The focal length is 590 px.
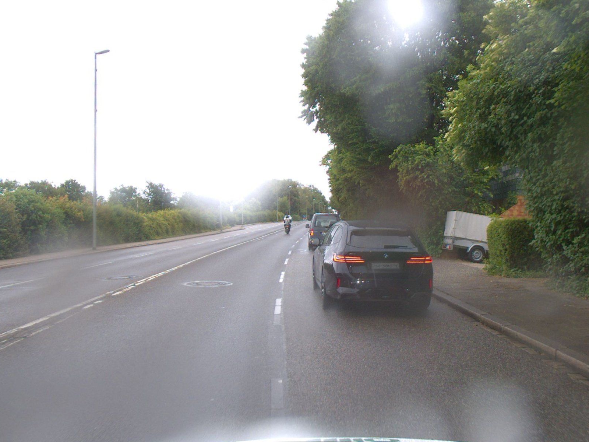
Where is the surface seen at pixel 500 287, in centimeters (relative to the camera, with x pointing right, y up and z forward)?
(422, -130, 1199)

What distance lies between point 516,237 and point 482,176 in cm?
791

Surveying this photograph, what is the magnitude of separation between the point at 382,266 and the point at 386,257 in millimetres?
152

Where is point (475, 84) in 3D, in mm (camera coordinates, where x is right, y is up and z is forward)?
(3735, 2676, 12094)

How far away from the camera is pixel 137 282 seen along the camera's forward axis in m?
14.2

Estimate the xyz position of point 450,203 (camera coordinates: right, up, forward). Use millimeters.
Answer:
(5826, 621, 21984)

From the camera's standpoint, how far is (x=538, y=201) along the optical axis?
11324 mm

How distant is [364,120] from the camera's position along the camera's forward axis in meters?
28.6

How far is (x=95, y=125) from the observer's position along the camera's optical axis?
3233 cm

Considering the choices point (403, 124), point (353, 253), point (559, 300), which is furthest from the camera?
point (403, 124)

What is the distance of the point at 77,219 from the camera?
3357 centimetres

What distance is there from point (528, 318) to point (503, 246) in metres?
6.63

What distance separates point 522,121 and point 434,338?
16.2ft

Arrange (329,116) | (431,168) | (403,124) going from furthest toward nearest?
(329,116)
(403,124)
(431,168)

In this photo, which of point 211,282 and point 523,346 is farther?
point 211,282

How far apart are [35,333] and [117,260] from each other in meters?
15.9

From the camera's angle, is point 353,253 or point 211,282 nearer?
point 353,253

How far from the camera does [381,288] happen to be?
9011mm

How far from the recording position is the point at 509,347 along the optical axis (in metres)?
7.24

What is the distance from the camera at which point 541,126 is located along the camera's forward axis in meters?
10.6

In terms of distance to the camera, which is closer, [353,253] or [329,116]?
[353,253]

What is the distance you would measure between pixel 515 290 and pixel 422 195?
11.3 meters

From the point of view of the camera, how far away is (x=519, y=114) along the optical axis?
1072cm
